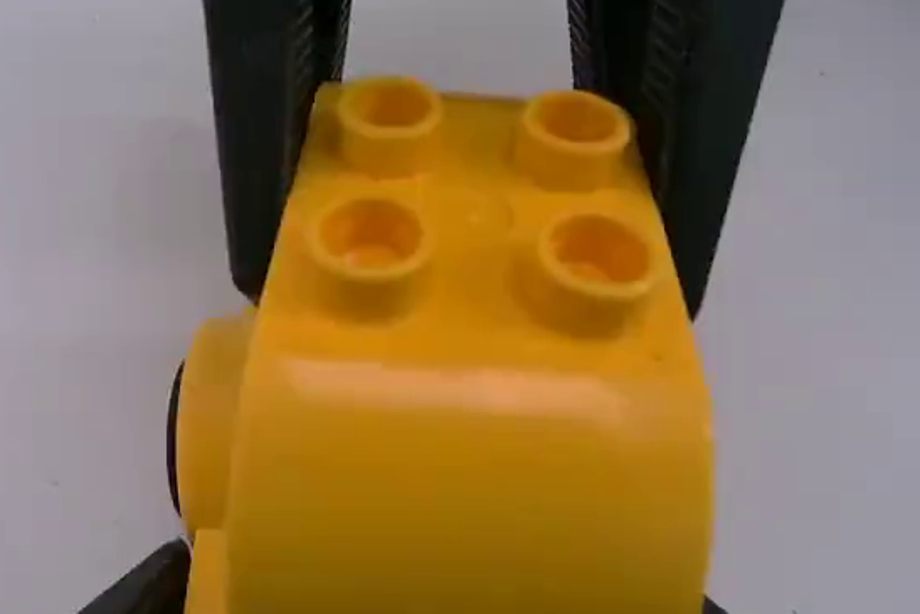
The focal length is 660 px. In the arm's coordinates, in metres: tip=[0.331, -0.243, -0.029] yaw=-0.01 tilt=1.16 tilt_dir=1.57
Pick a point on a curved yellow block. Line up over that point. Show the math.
Curved yellow block: at (465, 517)
Going straight down, the gripper lands at: (399, 576)
Offset right in the picture ≈ 0.005 m
Offset up in the picture ≈ -0.015 m (measured in the arm's xy plane; from this camera angle, the point appears above the landing spot)
Picture right, in the arm's axes = (cos(yaw), sin(yaw)) = (cos(-0.01), sin(-0.01)) = (1.000, -0.010)
Picture up, in the arm's axes = (-sin(yaw), cos(yaw)) = (0.010, 1.000)
Move = offset right × picture right + offset up × picture up = 0.005 × (1.000, -0.010) + (-0.015) × (0.010, 1.000) = (0.005, -0.015) m
Target = tip + move = (0.331, -0.243) + (0.005, -0.015) = (0.336, -0.258) m
Length of the move = √(0.005² + (-0.015)²) = 0.016 m
Already lined up (within 0.02 m)? 0.016 < 0.02, so yes
